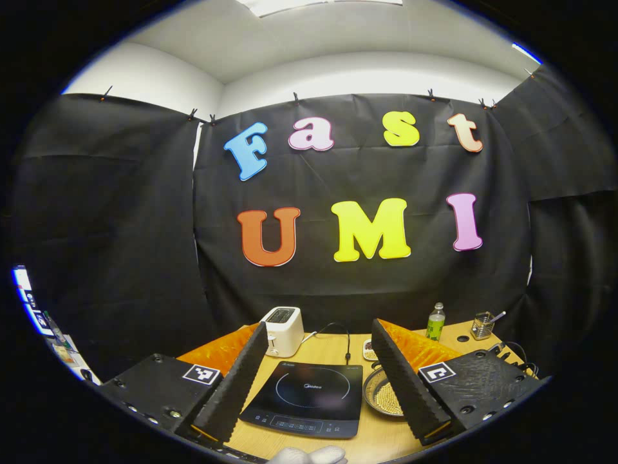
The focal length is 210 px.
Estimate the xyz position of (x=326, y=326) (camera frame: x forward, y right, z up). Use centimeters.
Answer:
(82.9, 7.0, -47.7)

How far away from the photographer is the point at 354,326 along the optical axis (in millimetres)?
806

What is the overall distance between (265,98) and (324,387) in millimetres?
1637

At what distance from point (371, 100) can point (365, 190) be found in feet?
1.847

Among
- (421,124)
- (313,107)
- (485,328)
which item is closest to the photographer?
(485,328)

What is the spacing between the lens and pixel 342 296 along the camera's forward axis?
0.822m

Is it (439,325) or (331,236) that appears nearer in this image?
(439,325)

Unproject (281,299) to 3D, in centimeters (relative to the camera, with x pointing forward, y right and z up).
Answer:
(88.3, -12.7, -34.5)

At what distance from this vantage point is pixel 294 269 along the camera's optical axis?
87.7 cm

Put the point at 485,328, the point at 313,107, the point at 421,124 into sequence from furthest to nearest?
the point at 313,107, the point at 421,124, the point at 485,328

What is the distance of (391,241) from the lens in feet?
2.585

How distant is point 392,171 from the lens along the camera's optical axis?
788 mm

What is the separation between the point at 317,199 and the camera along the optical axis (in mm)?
862

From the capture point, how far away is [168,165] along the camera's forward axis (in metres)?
0.831

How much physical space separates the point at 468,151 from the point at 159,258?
5.042 ft

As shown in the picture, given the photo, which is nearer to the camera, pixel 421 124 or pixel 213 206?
pixel 421 124

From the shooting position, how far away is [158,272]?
2.415 ft

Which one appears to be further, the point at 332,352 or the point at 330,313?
the point at 330,313

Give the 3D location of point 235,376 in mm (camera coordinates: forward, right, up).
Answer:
(70, -36, -76)

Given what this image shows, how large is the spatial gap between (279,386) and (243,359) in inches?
19.95

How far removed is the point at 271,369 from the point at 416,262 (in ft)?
2.346

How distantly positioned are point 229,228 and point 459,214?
1055mm

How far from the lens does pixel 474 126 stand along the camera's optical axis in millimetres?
653
